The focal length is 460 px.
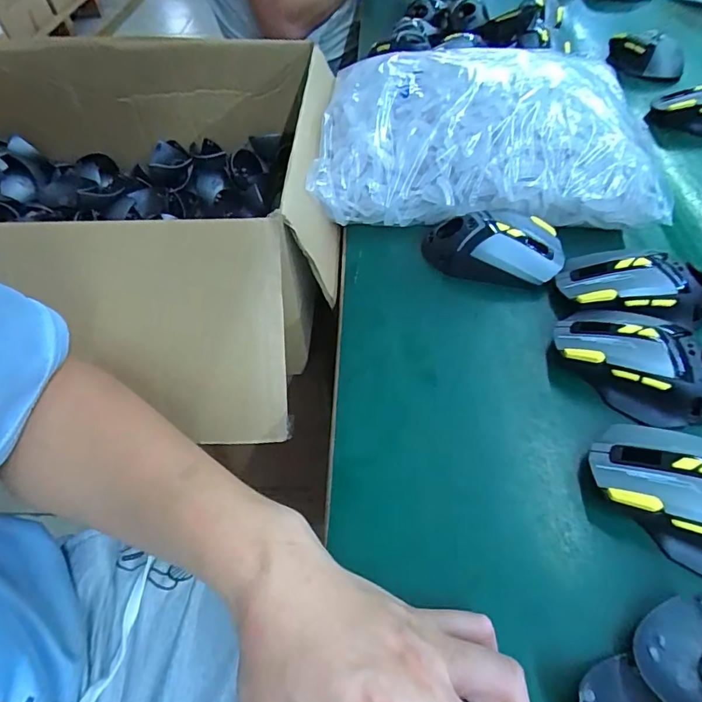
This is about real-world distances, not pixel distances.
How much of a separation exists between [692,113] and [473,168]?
0.35 m

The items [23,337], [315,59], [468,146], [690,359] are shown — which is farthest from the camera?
[315,59]

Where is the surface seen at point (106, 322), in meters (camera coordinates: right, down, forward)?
(-0.202, -0.024, 0.384)

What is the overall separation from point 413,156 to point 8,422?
14.79 inches

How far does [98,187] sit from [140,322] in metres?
0.38

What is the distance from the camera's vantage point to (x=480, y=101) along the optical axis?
1.407 ft

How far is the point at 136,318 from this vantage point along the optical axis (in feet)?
1.25

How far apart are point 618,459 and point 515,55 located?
1.319 feet

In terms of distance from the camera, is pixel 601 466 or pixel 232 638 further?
pixel 232 638

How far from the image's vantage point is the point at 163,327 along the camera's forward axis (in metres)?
0.38

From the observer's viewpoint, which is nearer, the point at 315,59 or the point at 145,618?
the point at 145,618

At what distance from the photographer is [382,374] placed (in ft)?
1.18

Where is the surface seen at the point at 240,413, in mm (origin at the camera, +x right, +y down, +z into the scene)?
(-90, 51, 380)

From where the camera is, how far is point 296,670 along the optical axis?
20.1 cm

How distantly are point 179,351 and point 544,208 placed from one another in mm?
343

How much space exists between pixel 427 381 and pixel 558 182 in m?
0.22

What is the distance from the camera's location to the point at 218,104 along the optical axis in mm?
630

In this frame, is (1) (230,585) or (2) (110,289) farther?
(2) (110,289)

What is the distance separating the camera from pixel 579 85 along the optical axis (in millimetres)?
432

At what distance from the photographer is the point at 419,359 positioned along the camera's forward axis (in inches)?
14.48

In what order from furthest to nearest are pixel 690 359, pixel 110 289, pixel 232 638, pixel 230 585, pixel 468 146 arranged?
pixel 468 146 > pixel 110 289 > pixel 232 638 > pixel 690 359 > pixel 230 585

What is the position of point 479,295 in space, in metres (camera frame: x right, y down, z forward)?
(0.112, -0.049, 0.403)

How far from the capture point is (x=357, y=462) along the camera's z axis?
1.034 ft
